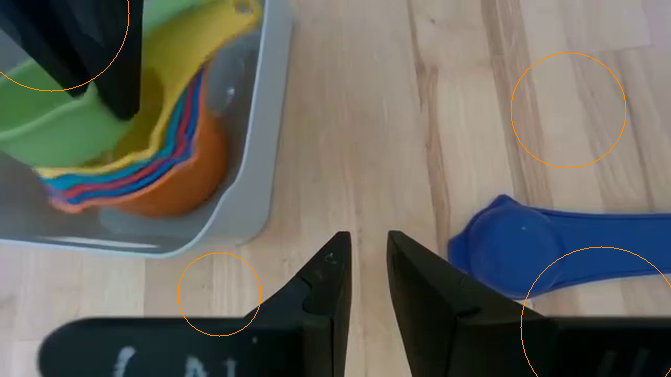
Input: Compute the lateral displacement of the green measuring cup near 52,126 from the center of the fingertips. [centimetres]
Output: Something like 11.6 cm to the left.
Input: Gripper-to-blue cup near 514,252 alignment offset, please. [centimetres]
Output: I'd say 7.9 cm to the right and 3.2 cm down.
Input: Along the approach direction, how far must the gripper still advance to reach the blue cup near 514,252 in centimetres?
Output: Around 5.4 cm to go.
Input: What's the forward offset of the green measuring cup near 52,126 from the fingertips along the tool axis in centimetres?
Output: Looks like 2.8 cm.
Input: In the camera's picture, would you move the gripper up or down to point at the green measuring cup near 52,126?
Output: In the picture, up.
